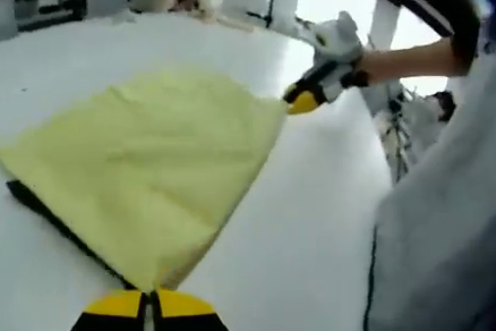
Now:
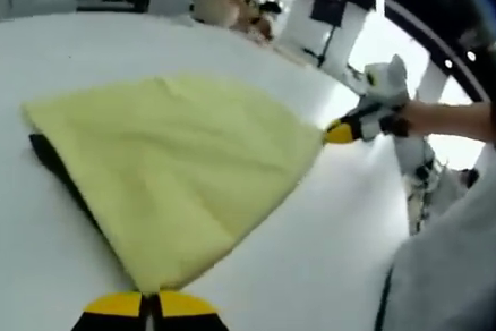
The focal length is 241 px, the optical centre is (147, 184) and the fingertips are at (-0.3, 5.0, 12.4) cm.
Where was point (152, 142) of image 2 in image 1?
[118, 155]
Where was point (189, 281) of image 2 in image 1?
[183, 277]
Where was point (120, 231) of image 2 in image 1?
[110, 250]
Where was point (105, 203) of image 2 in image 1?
[90, 228]
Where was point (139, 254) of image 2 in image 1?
[130, 263]
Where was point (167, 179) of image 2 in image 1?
[140, 188]
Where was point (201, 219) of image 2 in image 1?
[179, 218]
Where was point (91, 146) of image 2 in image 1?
[64, 177]
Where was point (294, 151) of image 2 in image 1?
[256, 129]
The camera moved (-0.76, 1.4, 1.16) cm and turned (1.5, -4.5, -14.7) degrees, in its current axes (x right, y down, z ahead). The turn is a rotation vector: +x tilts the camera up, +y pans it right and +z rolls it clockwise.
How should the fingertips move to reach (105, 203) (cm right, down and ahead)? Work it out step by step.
In image 1: (90, 228)
Lens distortion: too large to triangulate
Depth ≈ 15.9 cm
Right of the camera = (x − centre x) × depth ÷ focal length = (105 − 147) × 15.9 ÷ 241 = -2.8 cm
Down from the camera = (y − centre y) × depth ÷ focal length = (203 − 184) × 15.9 ÷ 241 = 1.3 cm
From the fingertips = (right, down, depth) − fingertips = (-2.8, 1.3, 15.9) − (-0.3, 5.0, 12.4) = (-2.5, -3.7, 3.5) cm
Between the fingers? no
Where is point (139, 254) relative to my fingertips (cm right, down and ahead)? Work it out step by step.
In image 1: (130, 263)
Lens distortion: too large to triangulate
Depth ≈ 13.5 cm
Right of the camera = (x − centre x) × depth ÷ focal length = (139 − 147) × 13.5 ÷ 241 = -0.4 cm
Down from the camera = (y − centre y) × depth ÷ focal length = (254 − 184) × 13.5 ÷ 241 = 3.9 cm
From the fingertips = (right, down, depth) − fingertips = (-0.4, 3.9, 13.5) − (-0.3, 5.0, 12.4) = (-0.1, -1.1, 1.1) cm
Between the fingers? maybe
